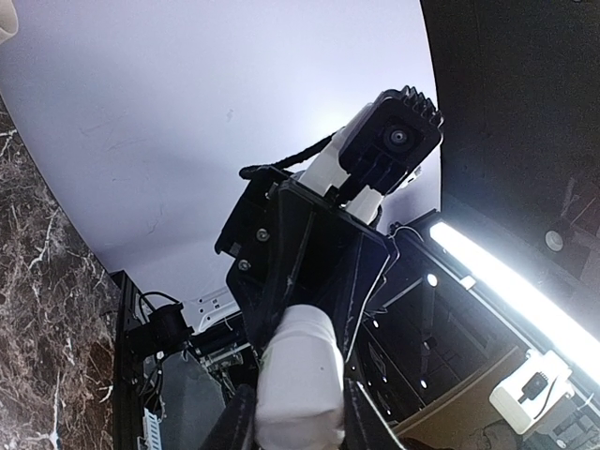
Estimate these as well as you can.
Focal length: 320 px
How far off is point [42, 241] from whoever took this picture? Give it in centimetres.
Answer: 41.4 centimetres
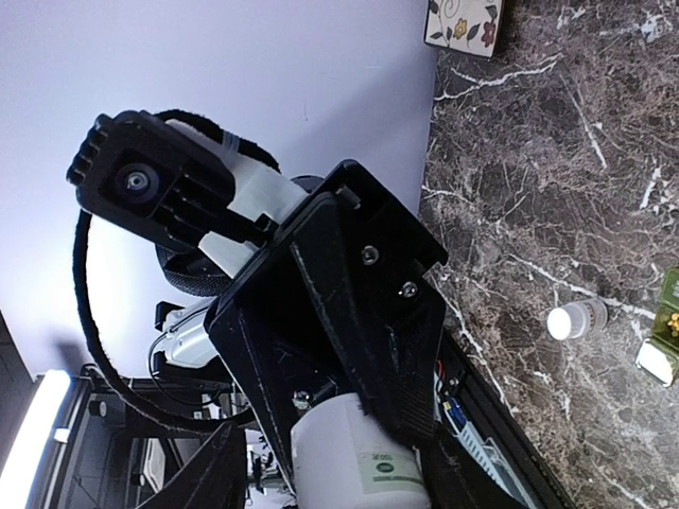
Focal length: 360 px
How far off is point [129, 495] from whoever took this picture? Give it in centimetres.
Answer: 349.2 centimetres
